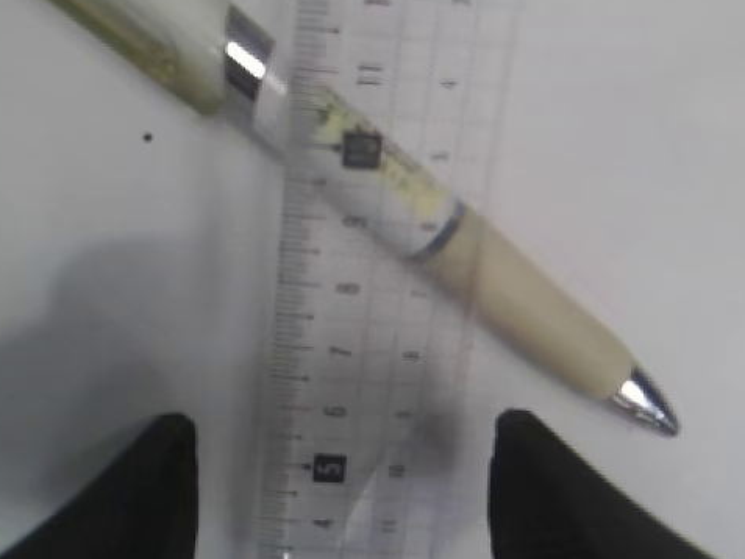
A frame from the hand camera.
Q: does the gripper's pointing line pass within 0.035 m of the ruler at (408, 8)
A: no
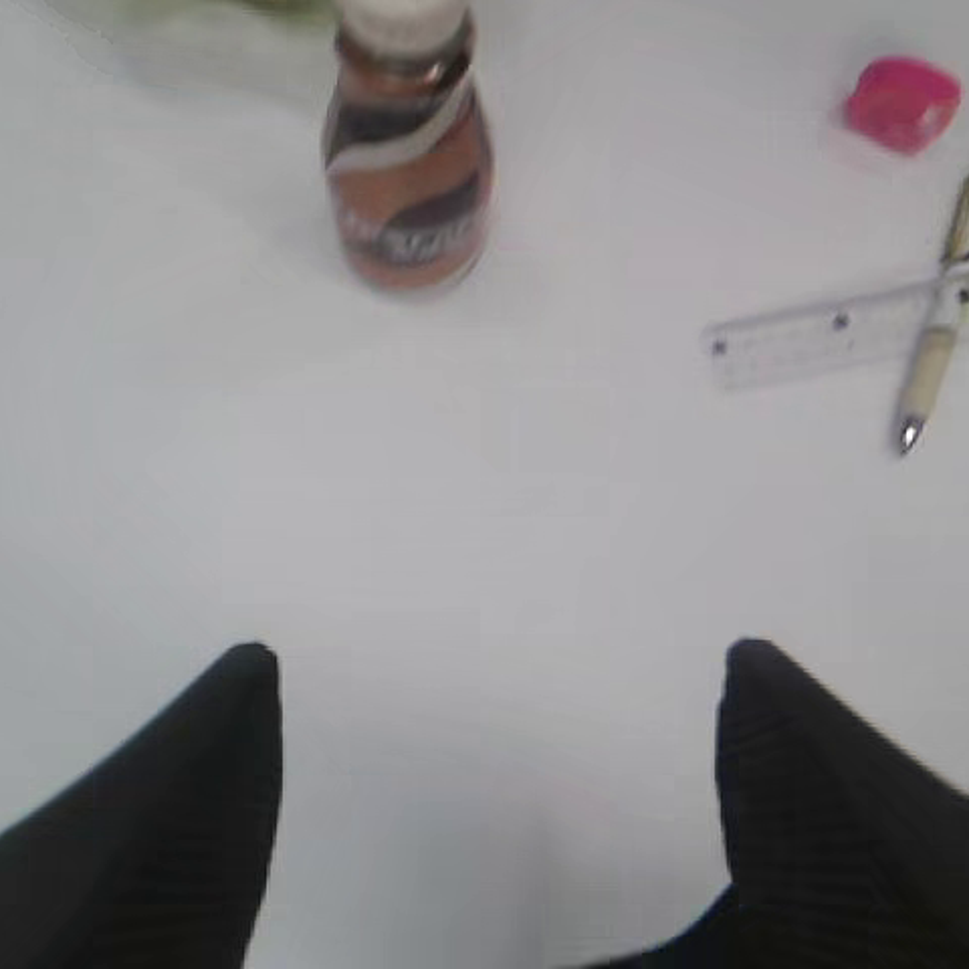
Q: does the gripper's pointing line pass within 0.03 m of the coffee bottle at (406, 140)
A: no
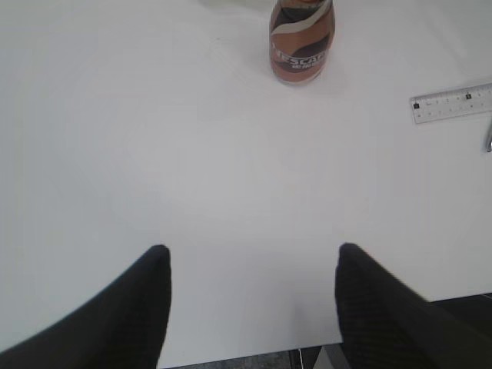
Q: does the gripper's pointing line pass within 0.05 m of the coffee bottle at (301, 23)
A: no
